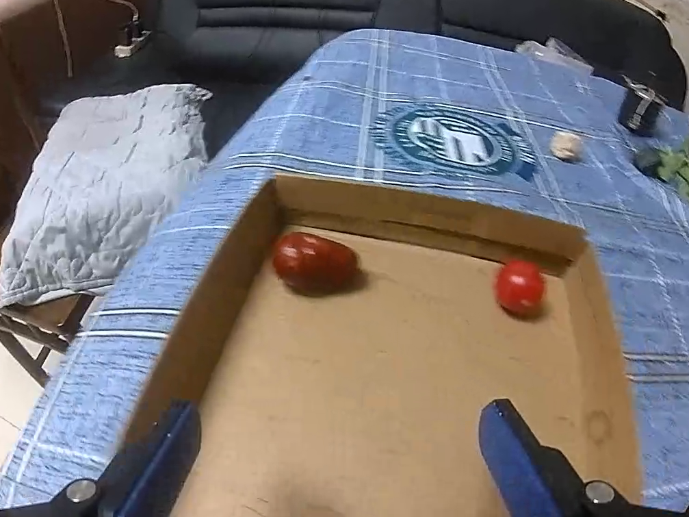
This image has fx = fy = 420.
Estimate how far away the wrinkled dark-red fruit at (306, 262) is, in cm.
22.0
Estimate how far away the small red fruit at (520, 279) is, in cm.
22.1
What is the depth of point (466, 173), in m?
0.31
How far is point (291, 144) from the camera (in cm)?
31.9
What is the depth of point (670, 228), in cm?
28.9
